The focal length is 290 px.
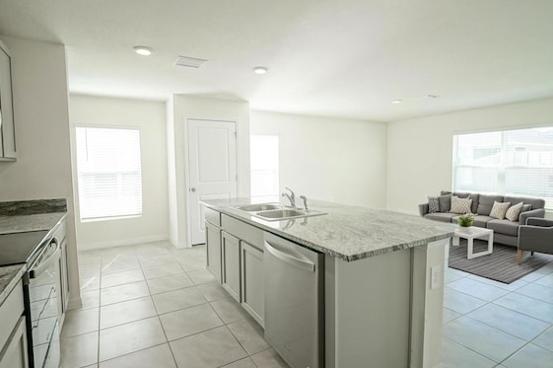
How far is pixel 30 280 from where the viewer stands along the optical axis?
1328mm

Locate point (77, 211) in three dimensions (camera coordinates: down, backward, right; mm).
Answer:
(428, -4394, -3109)

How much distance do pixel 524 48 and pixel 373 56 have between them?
1.43 m

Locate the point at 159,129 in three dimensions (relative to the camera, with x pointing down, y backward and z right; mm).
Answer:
(-950, -4953, -2056)

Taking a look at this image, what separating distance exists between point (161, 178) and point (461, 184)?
6188 mm

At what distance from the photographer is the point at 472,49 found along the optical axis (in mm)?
2871

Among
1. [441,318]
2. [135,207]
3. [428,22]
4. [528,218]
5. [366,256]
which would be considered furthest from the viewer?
[135,207]

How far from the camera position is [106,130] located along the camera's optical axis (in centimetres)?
458

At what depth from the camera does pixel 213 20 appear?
87.1 inches

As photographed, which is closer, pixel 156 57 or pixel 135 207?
pixel 156 57

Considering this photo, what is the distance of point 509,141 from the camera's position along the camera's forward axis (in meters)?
5.56

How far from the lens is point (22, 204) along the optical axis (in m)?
2.45

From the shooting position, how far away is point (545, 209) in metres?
5.08

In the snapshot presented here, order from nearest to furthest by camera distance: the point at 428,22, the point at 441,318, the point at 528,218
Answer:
1. the point at 441,318
2. the point at 428,22
3. the point at 528,218

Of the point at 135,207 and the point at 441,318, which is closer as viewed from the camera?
the point at 441,318

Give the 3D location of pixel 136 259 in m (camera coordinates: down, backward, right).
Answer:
(1.08, -4.05, -2.00)

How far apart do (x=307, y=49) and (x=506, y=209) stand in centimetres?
452

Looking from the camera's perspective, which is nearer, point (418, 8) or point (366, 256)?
point (366, 256)

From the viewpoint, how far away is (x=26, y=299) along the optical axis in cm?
130

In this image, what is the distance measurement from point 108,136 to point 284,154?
11.1 ft

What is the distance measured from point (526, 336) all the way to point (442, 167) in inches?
195

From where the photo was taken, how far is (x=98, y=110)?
4461 mm

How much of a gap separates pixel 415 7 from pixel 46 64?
10.1ft
